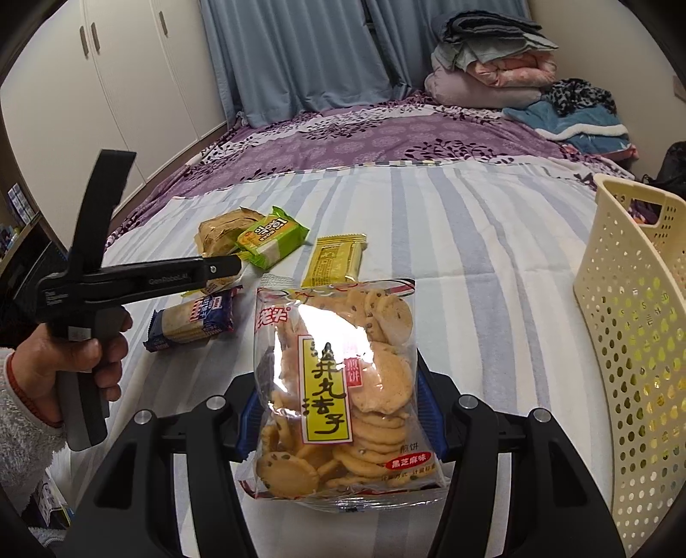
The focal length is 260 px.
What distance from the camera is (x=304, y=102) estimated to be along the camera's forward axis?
1.216 m

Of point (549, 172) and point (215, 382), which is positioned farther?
point (549, 172)

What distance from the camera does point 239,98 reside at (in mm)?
1177

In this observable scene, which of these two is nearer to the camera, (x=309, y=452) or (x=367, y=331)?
(x=309, y=452)

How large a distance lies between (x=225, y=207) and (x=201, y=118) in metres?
1.056

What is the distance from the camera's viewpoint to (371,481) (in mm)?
66

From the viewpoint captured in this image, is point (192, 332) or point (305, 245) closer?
point (192, 332)

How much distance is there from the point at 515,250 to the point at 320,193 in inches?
11.36

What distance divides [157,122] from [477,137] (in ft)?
4.162

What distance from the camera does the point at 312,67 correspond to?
3.461ft

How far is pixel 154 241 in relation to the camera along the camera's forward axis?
0.445 m

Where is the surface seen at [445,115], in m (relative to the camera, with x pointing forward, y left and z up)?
(0.853, -0.419, 0.677)

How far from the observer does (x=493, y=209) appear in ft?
0.900

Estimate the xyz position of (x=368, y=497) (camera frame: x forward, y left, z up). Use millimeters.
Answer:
(65, -8, -70)

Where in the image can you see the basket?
[634, 344]

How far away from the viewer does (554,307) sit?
0.165 m

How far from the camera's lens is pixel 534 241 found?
21.8 cm

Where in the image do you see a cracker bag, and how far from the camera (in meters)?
(338,394), 0.080 meters

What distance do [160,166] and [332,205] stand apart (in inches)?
39.15
